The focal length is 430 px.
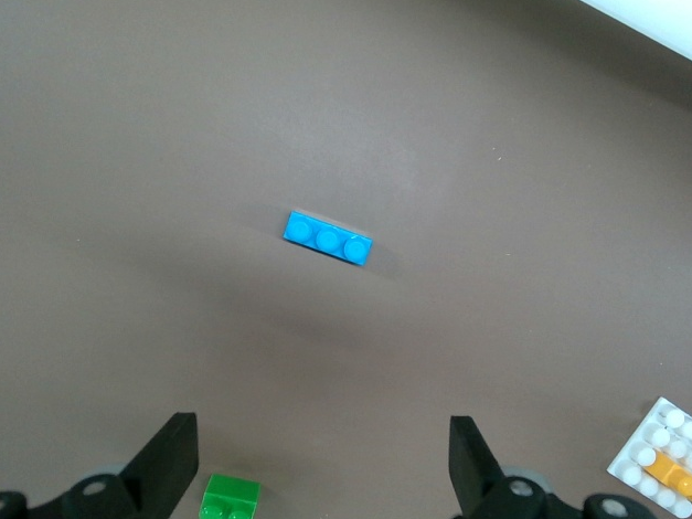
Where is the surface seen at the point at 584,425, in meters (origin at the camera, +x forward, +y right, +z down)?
(0.570, 0.324, 0.226)

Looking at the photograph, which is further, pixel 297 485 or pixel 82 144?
pixel 297 485

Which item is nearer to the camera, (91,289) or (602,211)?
(91,289)

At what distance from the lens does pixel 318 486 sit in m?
0.55

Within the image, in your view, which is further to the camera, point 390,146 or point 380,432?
point 380,432

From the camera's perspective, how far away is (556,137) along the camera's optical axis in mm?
516

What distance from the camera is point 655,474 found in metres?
0.56

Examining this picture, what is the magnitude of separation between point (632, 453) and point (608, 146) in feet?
1.35

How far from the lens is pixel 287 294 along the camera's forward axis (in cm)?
51.5

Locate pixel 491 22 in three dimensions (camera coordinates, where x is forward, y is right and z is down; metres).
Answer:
(0.492, 0.169, -0.275)

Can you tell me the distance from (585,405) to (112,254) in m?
0.63

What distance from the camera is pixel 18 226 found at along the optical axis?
1.581 ft

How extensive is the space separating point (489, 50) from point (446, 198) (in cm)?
17.8

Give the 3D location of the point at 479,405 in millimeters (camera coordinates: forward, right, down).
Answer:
(553, 175, 191)

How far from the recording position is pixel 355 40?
1.586ft

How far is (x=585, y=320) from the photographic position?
55.0 centimetres

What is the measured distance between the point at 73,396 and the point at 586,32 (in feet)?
2.47

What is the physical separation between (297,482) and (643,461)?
1.509ft

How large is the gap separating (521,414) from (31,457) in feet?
2.02

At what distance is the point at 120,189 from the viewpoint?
485 millimetres

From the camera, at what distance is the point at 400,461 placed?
1.820ft
